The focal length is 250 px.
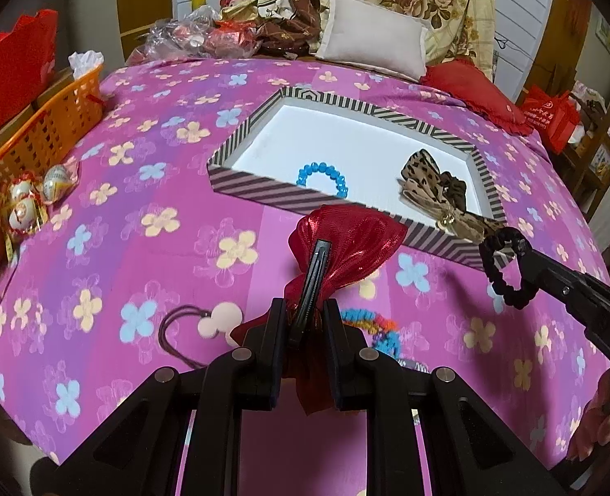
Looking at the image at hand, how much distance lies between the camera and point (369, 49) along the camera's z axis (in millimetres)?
648

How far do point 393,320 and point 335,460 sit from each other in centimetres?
11.8

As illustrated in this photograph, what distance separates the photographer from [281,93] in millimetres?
339

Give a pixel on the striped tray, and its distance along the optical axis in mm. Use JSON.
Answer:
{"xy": [244, 131], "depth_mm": 270}

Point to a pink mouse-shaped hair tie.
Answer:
(219, 325)

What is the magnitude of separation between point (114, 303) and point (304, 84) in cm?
49.8

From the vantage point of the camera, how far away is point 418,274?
21.8 centimetres

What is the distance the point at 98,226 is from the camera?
20.9 cm

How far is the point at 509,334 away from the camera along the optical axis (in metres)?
0.187

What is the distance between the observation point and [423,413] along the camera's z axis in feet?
0.205

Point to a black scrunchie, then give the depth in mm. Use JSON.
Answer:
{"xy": [507, 274], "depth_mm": 229}

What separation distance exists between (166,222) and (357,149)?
0.816 ft

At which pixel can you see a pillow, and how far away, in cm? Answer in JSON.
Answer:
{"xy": [370, 47], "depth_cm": 64.5}

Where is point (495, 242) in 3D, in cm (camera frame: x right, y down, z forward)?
(13.5, -0.4, 14.2)

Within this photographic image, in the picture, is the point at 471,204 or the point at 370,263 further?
the point at 471,204

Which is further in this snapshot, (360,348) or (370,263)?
(370,263)

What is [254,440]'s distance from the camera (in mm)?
131

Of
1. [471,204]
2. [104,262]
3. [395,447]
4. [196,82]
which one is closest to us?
[395,447]

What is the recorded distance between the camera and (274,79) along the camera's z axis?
447 mm

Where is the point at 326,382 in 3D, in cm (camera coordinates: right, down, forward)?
(1.1, 6.3, 10.8)

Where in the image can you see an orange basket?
(47, 122)

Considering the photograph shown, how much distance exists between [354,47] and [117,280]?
91.8 centimetres

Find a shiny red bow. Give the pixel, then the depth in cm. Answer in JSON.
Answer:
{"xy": [347, 241], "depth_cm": 12.4}
